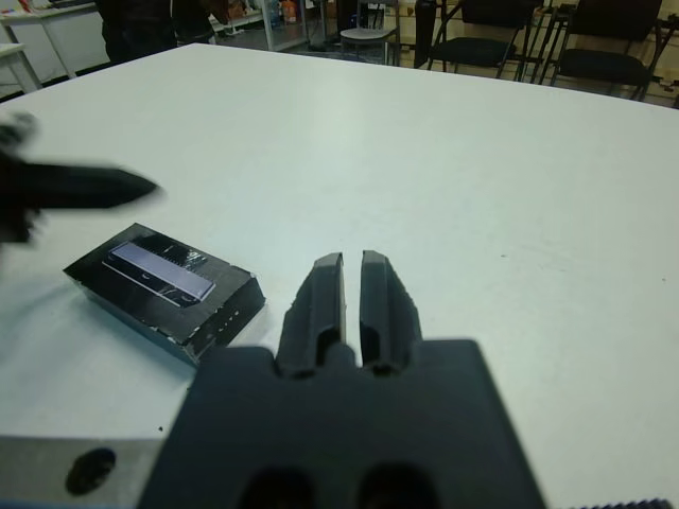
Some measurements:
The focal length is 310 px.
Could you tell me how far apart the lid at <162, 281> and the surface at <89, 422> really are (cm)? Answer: My estimate is 7.8 cm.
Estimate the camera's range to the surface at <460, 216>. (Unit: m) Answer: Somewhere near 0.258 m.
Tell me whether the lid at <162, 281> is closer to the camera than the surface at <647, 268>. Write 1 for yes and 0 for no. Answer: 1
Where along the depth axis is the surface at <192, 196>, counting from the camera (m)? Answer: Around 0.293 m.
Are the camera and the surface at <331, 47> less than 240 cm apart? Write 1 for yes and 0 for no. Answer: 0
